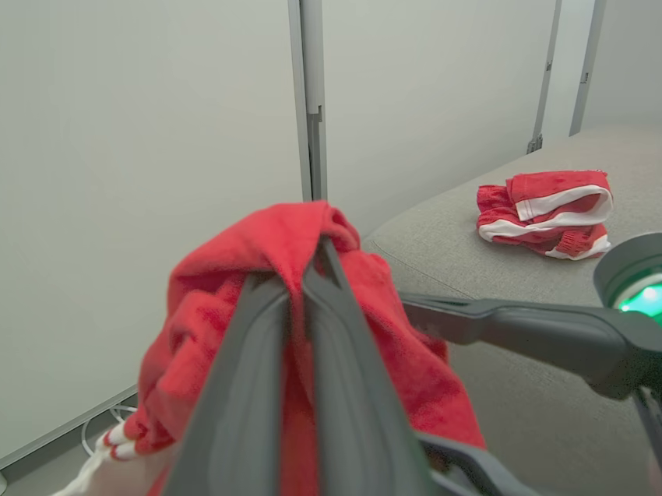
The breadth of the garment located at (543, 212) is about 105 millimetres.
